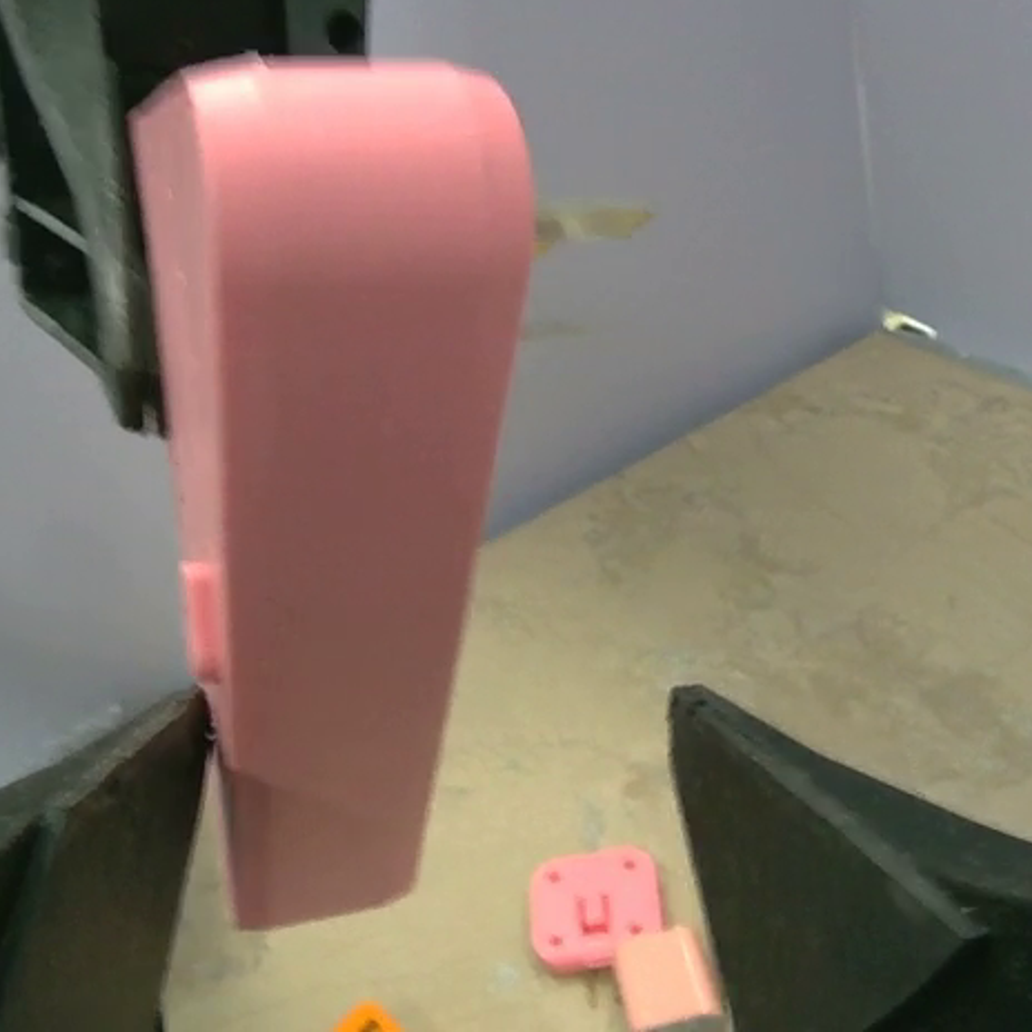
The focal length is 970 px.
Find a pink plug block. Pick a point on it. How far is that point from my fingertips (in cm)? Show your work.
Where the fingertips would meet: at (441, 682), depth ≈ 14.8 cm
Pink plug block: at (597, 904), depth ≈ 48.3 cm
Forward = object depth - fingertip depth = 48.3 - 14.8 = 33.5 cm
Right of the fingertips ≈ 7.4 cm
Down from the fingertips ≈ 17.1 cm
Straight-line distance = sqrt(forward^2 + right^2 + down^2) = sqrt(33.5^2 + 7.4^2 + 17.1^2) = 38.3 cm
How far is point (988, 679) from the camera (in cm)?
52.3
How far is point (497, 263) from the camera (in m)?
0.087
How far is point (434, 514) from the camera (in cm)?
10.1
